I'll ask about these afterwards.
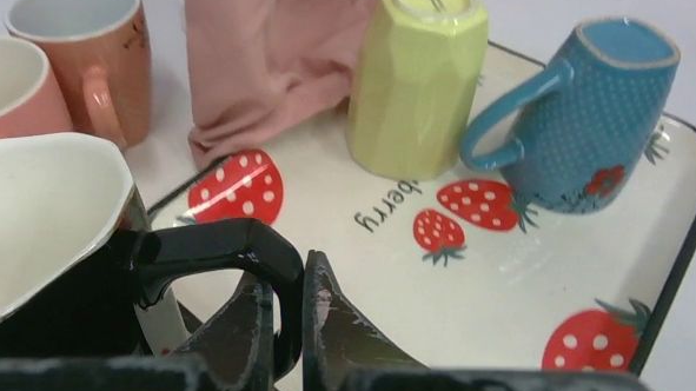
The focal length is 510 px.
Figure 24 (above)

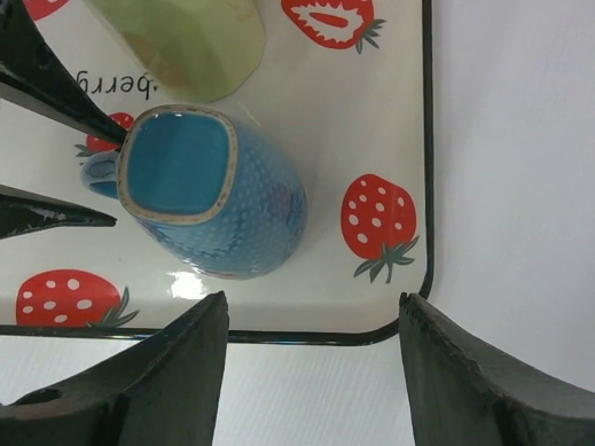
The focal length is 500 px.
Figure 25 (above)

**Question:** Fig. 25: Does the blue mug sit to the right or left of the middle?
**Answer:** left

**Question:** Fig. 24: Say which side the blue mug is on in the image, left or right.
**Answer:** right

